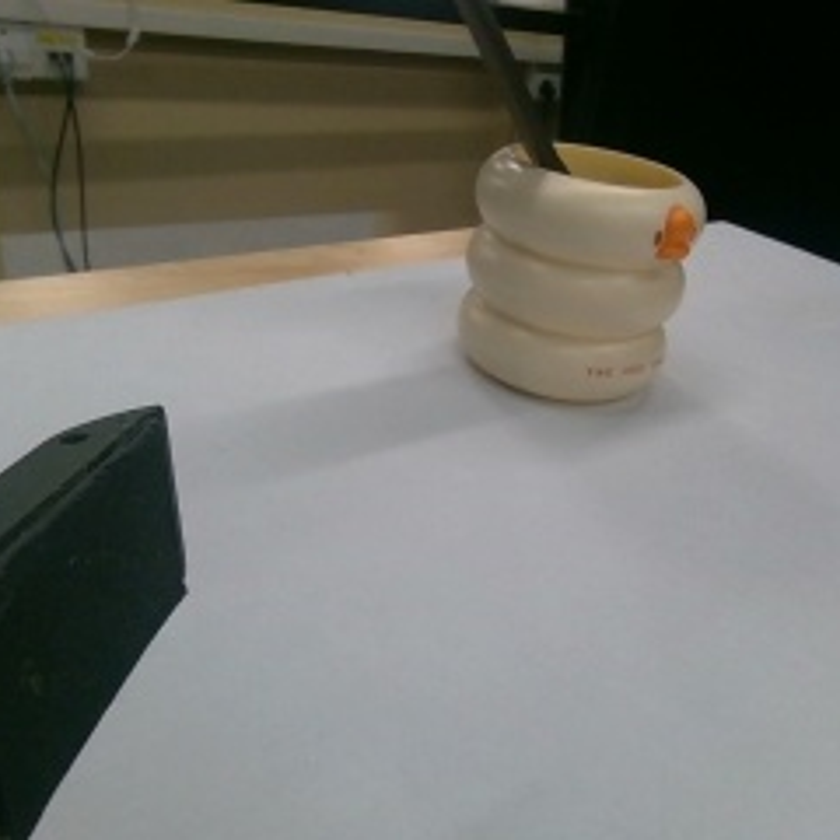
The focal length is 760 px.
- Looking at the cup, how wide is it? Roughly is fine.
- 10 cm.
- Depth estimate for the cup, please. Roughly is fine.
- 31 cm.
